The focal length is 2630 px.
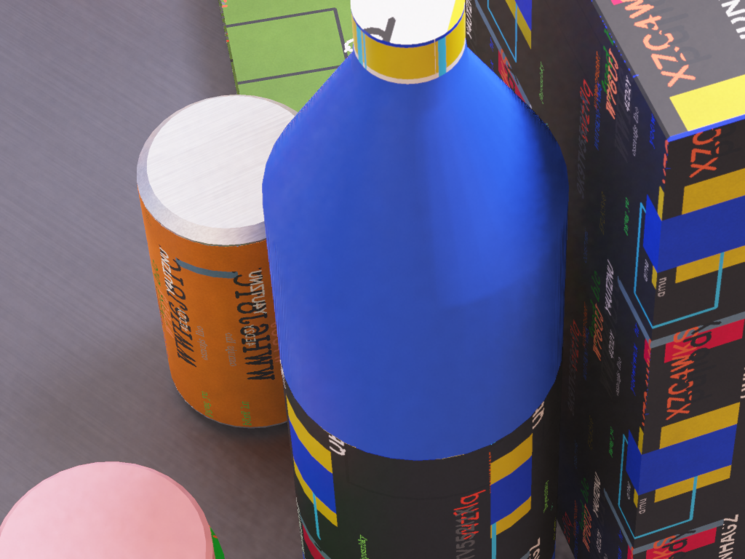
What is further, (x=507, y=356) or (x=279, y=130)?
(x=279, y=130)

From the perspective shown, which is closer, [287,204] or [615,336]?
[287,204]

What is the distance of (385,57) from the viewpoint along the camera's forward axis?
68.7 cm

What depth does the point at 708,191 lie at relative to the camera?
0.709m

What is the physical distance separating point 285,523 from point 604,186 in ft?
0.825

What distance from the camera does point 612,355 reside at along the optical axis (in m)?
0.807

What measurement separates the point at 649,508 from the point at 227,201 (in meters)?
0.178

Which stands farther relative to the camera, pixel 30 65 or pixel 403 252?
pixel 30 65

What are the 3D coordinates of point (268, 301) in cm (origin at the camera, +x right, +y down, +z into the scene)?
(-3.6, 0.8, 91.6)

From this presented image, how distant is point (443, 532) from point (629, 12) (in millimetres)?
195

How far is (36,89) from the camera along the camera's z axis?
108.6cm

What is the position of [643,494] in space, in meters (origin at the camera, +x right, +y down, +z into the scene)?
(0.085, 0.068, 0.828)

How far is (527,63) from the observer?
2.630ft

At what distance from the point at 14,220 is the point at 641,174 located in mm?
392

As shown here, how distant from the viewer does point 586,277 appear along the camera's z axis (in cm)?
80.9

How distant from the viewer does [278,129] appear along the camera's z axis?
2.987 ft

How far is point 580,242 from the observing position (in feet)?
2.634
